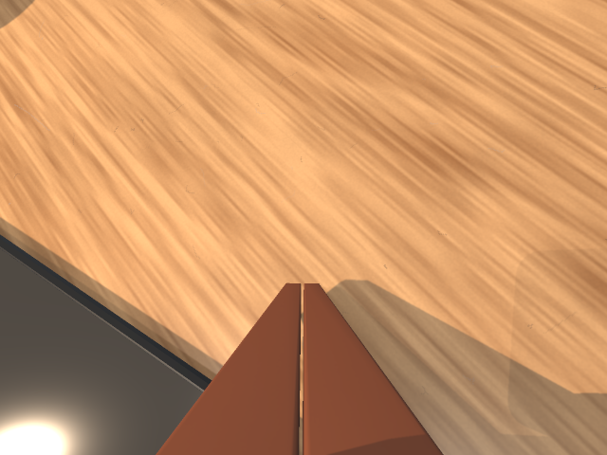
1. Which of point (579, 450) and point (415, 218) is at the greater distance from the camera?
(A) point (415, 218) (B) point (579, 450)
(A)
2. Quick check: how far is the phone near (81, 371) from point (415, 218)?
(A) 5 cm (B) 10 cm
(B)
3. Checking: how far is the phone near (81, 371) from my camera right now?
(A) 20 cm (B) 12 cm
(B)
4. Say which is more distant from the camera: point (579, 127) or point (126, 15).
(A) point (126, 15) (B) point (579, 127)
(A)
